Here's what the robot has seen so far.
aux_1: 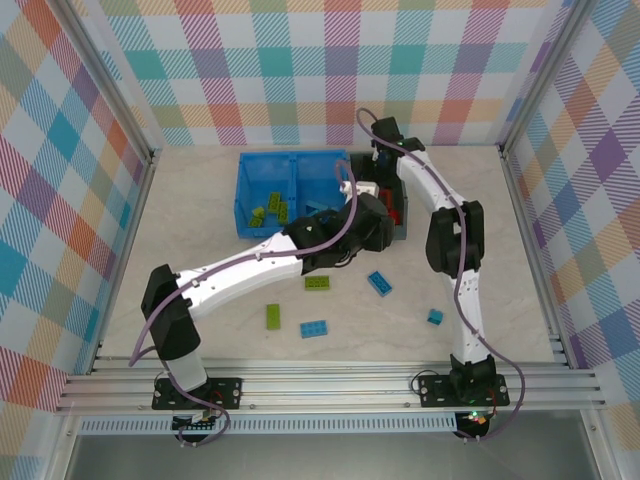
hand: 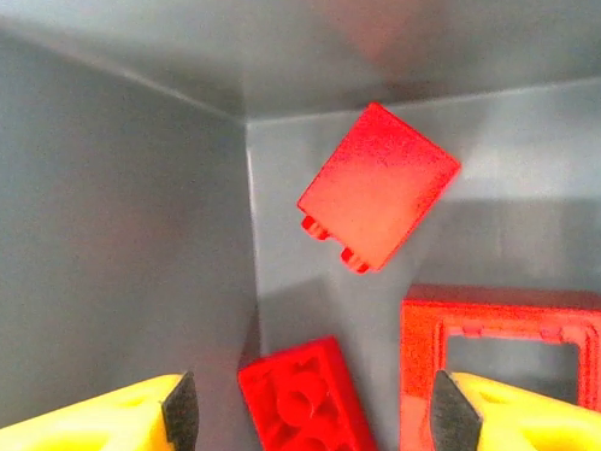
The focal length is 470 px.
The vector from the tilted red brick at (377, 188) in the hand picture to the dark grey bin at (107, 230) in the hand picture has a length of 72 millimeters.
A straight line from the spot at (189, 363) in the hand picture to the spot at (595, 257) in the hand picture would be 128 millimeters long.
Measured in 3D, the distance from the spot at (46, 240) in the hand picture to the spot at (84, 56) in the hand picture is 40 millimeters.
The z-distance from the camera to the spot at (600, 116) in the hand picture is 143 millimeters.
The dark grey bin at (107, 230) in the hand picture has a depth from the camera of 104 millimeters.
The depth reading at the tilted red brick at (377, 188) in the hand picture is 135 millimeters.
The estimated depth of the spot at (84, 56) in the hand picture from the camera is 99 millimeters.
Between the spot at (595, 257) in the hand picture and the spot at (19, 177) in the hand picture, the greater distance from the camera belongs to the spot at (595, 257) in the hand picture.
